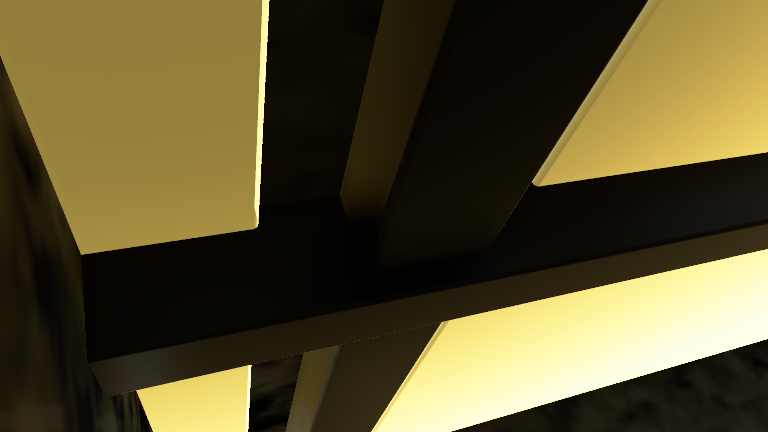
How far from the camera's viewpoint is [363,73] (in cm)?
15.5

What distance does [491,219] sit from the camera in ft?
0.59

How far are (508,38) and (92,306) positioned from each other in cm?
12.6

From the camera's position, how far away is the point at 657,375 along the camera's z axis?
0.66m

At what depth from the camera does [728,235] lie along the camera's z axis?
0.23 metres

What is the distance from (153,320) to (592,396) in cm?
56.9

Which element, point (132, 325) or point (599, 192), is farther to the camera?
point (599, 192)

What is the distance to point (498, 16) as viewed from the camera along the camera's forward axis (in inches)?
4.35

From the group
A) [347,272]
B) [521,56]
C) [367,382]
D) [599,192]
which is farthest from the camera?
[367,382]

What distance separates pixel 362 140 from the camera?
0.547 feet

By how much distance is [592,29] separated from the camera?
0.12 m

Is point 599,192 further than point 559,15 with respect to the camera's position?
Yes

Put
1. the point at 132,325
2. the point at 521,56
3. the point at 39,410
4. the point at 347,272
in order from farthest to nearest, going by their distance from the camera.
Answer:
the point at 347,272 → the point at 132,325 → the point at 521,56 → the point at 39,410

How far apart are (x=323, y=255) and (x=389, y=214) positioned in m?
0.03

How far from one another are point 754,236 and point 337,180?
173 mm

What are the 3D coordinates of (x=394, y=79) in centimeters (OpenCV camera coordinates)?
(0.2, -3.2, 13.8)

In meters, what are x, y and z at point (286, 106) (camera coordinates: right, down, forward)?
(-0.025, -0.029, 0.156)

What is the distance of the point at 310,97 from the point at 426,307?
0.259 ft

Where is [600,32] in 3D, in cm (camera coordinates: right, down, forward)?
(4.5, -3.8, 12.3)

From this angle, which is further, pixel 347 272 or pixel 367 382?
pixel 367 382

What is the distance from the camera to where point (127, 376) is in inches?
6.57

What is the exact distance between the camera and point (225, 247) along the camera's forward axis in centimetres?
17.8

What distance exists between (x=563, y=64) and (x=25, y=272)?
11.2 centimetres
